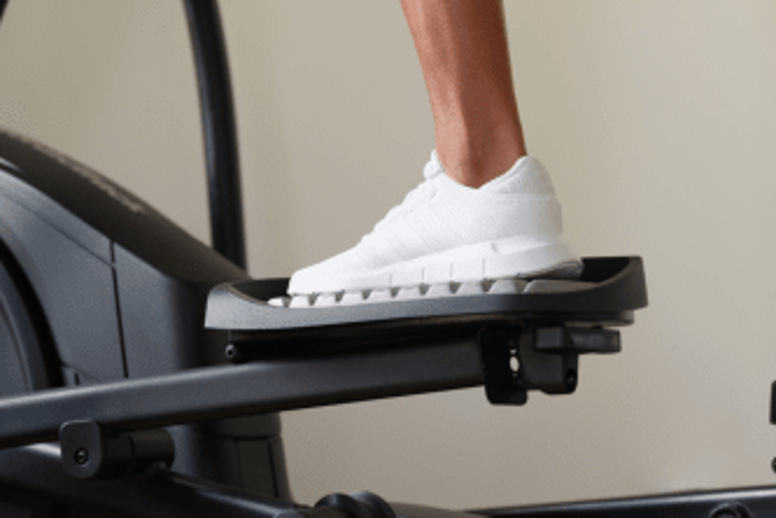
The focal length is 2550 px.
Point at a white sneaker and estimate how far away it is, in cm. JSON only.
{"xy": [455, 236], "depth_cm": 224.8}
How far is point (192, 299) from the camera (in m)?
2.629
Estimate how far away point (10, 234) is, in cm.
269.0
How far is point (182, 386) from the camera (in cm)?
240.3
